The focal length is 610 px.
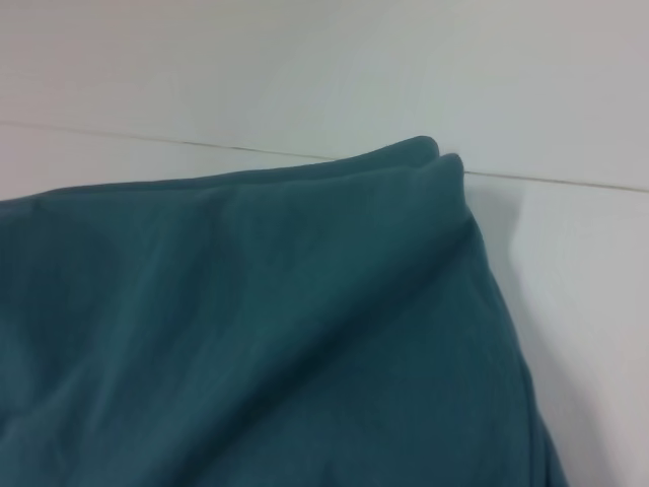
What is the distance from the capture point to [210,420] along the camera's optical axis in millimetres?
242

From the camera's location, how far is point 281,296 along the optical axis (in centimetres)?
27.7

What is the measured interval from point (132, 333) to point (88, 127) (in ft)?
0.58

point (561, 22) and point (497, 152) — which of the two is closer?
point (497, 152)

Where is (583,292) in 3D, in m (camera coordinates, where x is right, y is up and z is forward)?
(0.107, -0.020, 0.261)

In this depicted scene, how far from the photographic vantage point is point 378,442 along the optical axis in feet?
0.76

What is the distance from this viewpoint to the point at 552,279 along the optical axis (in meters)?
0.27

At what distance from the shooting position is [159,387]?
10.22 inches

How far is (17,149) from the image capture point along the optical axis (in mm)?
391

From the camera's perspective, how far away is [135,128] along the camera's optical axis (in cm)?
38.8

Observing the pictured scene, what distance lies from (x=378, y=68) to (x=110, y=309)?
0.723 feet

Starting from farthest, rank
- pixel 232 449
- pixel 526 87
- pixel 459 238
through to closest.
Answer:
pixel 526 87 > pixel 459 238 > pixel 232 449

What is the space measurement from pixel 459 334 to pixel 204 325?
0.11 meters

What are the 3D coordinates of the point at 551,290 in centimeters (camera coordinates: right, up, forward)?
(9.4, -2.0, 26.4)

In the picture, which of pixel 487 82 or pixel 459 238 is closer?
pixel 459 238

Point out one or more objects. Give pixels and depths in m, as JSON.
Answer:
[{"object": "shirt", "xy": [255, 336], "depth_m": 0.265}]

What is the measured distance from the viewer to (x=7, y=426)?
0.26 metres

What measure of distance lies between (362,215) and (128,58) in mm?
248
